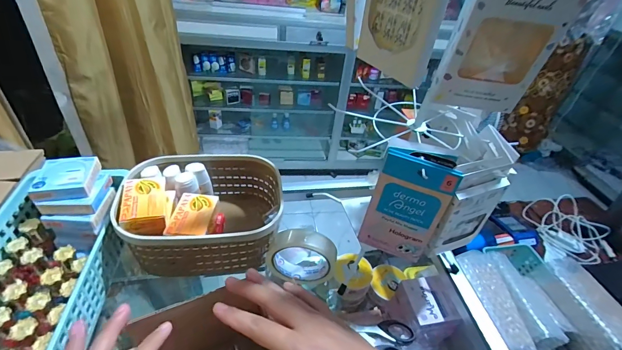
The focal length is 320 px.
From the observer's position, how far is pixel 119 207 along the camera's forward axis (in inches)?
15.59

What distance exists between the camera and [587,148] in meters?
2.174

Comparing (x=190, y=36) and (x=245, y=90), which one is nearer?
(x=190, y=36)

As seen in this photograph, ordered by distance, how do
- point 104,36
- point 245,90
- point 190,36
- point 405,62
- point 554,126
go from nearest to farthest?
point 405,62 < point 104,36 < point 190,36 < point 245,90 < point 554,126

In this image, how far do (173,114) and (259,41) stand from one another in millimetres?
616

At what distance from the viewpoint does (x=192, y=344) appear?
37.6 cm

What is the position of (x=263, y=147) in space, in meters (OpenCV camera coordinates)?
(-0.322, -0.188, 2.152)

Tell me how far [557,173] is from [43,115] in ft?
10.083

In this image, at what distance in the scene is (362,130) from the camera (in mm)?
2078

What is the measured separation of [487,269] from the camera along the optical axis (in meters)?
0.541

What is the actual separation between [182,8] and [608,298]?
1868 mm

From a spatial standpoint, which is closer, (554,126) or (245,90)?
(245,90)

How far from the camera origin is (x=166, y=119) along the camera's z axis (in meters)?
1.359

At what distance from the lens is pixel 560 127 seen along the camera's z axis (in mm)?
2309

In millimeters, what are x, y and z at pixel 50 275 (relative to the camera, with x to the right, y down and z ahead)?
(-307, 119, 374)

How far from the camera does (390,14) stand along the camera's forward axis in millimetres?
258

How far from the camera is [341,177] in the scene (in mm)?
2252

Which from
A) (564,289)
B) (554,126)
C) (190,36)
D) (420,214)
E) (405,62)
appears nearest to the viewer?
(405,62)

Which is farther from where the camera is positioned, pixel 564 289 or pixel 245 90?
pixel 245 90

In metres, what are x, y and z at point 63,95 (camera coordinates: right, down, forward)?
(-0.688, -0.222, 0.881)

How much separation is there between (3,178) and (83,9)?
60.2 centimetres

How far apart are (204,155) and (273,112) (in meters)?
1.490

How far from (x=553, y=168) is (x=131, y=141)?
2.608 m
